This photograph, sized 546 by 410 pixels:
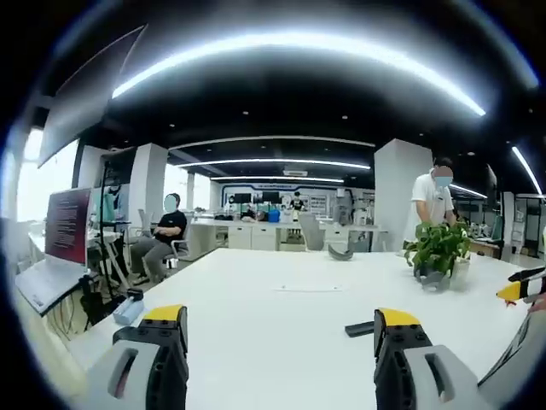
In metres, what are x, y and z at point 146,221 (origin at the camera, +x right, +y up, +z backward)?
(-1.750, -0.024, -1.857)

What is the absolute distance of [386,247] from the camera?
2168 mm

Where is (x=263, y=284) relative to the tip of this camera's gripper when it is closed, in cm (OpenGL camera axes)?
(-7.0, -20.1, -55.1)

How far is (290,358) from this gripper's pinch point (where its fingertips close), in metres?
0.29

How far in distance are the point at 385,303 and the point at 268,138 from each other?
269.9cm

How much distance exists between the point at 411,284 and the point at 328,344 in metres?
0.51

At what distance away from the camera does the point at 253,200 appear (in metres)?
4.09

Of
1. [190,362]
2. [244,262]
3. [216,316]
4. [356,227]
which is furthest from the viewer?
[356,227]

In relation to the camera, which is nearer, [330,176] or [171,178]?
[171,178]

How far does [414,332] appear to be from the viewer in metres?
0.06

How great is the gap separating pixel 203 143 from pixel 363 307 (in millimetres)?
3087

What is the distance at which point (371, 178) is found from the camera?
4.09 meters

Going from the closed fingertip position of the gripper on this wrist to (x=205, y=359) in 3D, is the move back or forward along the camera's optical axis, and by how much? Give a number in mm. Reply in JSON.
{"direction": "forward", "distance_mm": 135}

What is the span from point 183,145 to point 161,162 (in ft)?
1.61

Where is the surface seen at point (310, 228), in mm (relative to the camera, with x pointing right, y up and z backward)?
(260, -78, -1605)

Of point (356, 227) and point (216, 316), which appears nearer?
point (216, 316)

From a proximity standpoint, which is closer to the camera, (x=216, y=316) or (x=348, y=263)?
(x=216, y=316)

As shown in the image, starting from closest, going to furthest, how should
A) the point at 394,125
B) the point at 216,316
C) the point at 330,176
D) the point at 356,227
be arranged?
the point at 216,316, the point at 394,125, the point at 356,227, the point at 330,176

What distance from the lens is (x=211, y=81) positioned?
1.29 m

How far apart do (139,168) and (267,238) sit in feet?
7.48

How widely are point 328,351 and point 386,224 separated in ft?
7.80

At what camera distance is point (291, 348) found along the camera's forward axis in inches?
12.75

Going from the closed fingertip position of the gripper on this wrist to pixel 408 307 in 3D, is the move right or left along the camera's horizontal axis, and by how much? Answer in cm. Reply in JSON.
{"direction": "right", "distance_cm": 41.4}

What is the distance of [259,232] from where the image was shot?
7.888 feet

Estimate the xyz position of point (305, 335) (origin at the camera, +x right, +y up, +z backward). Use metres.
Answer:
(0.058, -0.278, -0.370)

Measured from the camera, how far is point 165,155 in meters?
2.55

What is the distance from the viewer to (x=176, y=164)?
3.27 metres
